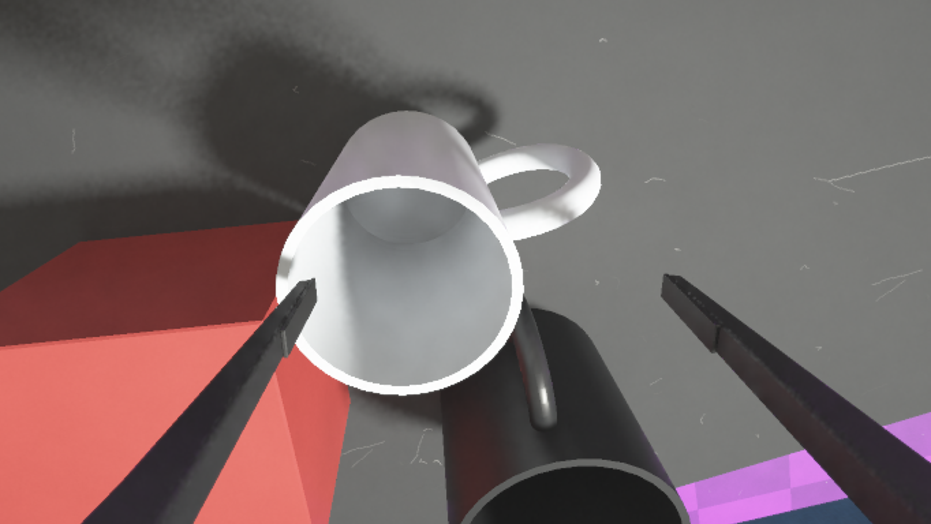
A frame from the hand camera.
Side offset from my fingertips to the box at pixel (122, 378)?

11.2cm to the left

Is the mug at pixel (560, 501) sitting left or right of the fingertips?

right

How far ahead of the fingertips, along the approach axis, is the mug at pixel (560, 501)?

about 8.0cm

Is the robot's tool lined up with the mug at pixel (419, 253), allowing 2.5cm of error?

no

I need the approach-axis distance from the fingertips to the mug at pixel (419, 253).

about 9.9cm

